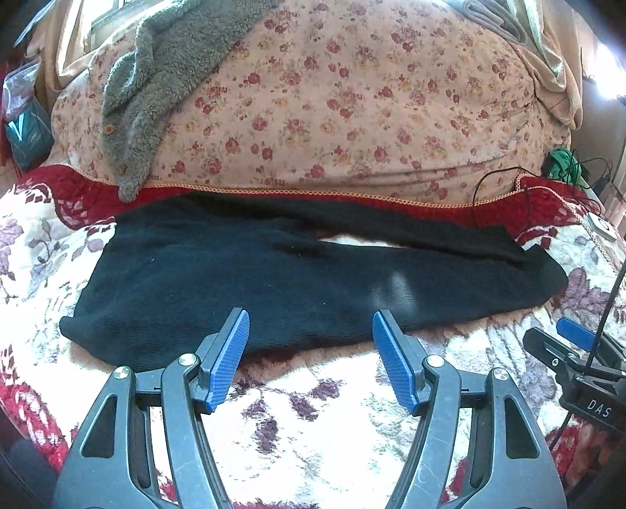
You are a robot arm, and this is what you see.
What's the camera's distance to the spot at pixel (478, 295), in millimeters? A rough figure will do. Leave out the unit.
218
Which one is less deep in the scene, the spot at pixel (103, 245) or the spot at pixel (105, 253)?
spot at pixel (105, 253)
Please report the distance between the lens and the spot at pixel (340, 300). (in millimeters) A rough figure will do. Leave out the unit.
201
